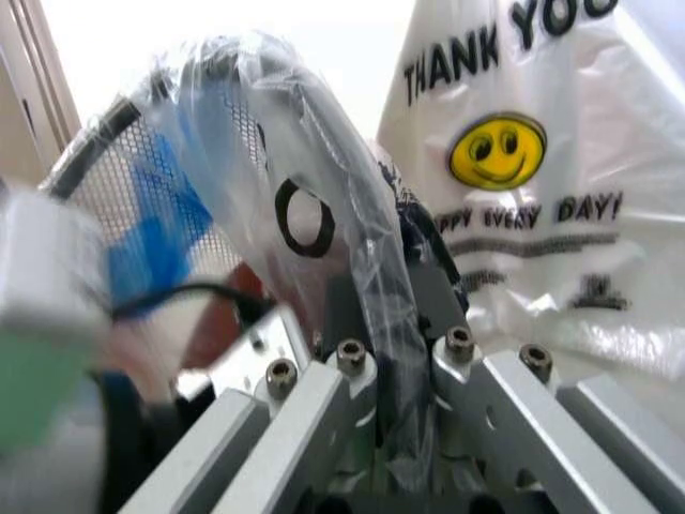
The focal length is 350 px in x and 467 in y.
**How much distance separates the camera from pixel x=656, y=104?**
272 mm.

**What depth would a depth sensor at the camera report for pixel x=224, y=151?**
144 mm.

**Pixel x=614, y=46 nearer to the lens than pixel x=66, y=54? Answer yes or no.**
Yes.

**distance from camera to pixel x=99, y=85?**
661 mm.

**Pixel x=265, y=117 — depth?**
115 mm.

